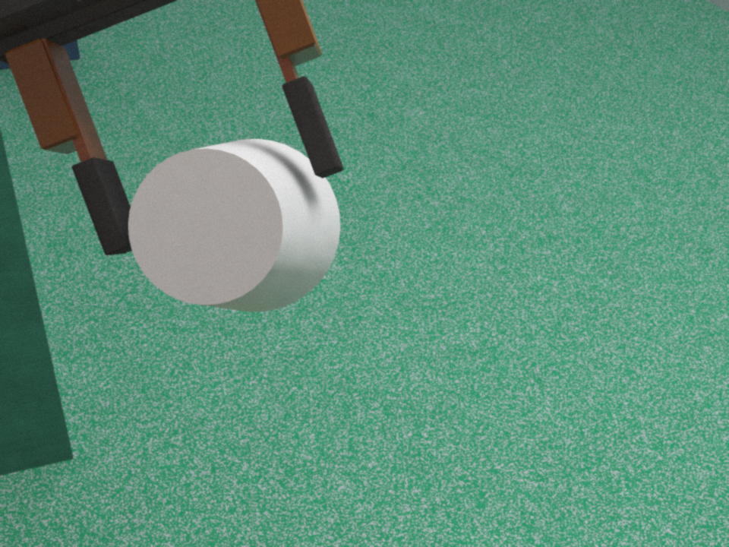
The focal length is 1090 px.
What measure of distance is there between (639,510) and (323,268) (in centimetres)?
131.4

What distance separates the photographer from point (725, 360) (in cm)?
189.2

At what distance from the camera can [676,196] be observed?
90.72 inches

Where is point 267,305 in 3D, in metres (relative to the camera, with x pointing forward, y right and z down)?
(0.414, -0.037, 0.012)

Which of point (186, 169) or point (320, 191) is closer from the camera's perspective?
point (186, 169)

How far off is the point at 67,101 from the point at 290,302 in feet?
0.39

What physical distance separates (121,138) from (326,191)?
6.981 feet

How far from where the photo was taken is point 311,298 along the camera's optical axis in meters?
2.02

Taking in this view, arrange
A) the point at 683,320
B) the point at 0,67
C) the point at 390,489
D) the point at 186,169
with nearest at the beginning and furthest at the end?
the point at 186,169 < the point at 390,489 < the point at 683,320 < the point at 0,67

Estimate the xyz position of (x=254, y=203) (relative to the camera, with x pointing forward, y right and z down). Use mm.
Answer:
(345, -35, -22)

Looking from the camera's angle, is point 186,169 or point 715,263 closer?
point 186,169

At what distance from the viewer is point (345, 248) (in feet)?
7.04

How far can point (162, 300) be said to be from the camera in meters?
2.01

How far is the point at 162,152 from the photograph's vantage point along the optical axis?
7.959ft

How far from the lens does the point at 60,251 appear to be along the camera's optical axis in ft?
6.97

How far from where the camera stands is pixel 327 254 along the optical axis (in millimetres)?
429

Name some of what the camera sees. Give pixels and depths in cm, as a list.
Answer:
- cup [235,226]: 34.5 cm
